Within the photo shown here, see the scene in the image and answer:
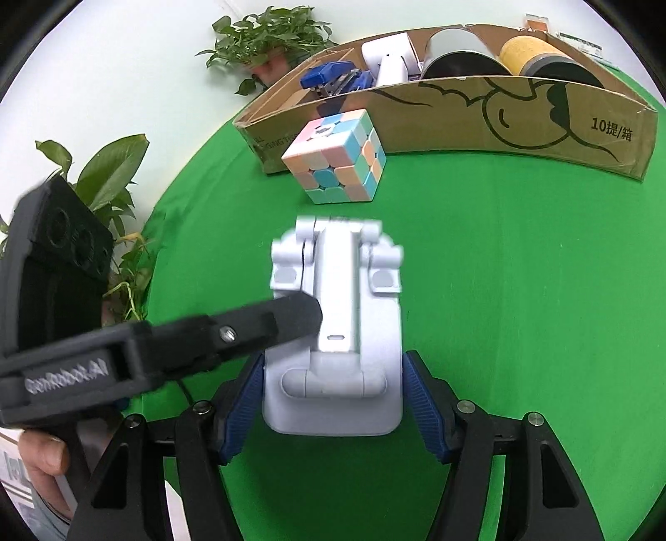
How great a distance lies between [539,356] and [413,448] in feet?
0.254

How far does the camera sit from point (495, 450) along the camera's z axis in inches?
2.23

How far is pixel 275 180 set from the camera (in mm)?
276

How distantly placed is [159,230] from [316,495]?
1.690 ft

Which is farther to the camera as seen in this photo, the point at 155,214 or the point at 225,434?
the point at 155,214

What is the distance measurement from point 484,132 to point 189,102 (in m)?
0.890

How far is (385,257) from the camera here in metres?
0.107

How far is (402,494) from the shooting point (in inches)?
3.60

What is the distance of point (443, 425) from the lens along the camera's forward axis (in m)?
0.064

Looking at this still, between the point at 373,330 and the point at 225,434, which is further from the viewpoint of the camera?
the point at 373,330

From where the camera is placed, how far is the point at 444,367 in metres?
0.116

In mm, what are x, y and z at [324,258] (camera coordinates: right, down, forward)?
(-4, -12, 101)

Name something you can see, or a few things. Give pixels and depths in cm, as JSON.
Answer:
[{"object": "green worktop", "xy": [500, 291], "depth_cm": 11.9}, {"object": "grey phone stand", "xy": [335, 333], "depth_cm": 9.3}, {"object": "cube", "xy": [337, 156], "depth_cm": 16.1}]

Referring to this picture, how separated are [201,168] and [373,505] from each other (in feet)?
2.139

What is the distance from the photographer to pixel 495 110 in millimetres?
128

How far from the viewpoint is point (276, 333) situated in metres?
0.079

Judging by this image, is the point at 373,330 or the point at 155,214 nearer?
the point at 373,330

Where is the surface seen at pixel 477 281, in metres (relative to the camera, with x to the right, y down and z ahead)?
(0.079, -0.004, 0.128)
